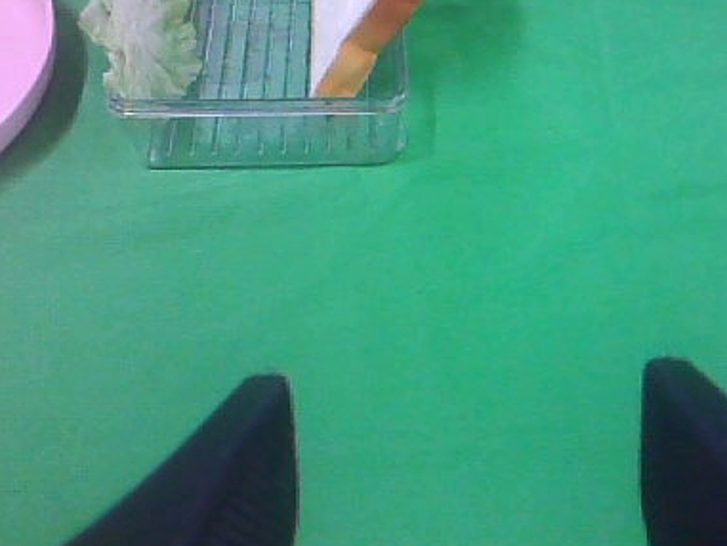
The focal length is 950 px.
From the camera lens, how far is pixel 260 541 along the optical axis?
0.103 m

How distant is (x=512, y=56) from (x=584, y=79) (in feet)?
0.136

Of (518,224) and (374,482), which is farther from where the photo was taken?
(518,224)

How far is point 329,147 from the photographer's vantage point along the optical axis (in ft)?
1.489

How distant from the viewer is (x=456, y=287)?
0.419 metres

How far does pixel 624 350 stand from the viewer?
0.399 metres

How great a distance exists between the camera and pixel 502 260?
1.400 ft

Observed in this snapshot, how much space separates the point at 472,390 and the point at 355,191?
0.115 metres

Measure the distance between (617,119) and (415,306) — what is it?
0.155 m

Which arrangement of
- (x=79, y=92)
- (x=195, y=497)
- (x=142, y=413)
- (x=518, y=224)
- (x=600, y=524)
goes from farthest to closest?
(x=79, y=92) → (x=518, y=224) → (x=142, y=413) → (x=600, y=524) → (x=195, y=497)

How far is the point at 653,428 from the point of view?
0.369 ft

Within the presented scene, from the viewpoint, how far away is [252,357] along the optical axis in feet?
1.319

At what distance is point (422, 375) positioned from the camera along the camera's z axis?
1.297ft

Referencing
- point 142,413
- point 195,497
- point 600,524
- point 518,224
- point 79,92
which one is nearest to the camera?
point 195,497

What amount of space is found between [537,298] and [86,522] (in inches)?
7.73

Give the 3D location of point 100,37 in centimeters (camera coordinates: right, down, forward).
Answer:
(-11.6, -10.5, 42.9)

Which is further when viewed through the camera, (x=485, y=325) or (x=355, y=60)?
(x=355, y=60)

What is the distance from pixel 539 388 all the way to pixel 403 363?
0.056 meters

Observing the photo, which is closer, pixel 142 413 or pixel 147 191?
pixel 142 413

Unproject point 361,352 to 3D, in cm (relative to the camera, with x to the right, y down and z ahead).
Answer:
(-0.1, 3.3, 40.2)

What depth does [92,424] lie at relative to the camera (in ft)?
1.271

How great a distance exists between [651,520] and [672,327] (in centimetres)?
30.5

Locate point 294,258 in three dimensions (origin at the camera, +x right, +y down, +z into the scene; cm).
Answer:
(-3.0, -0.7, 43.0)
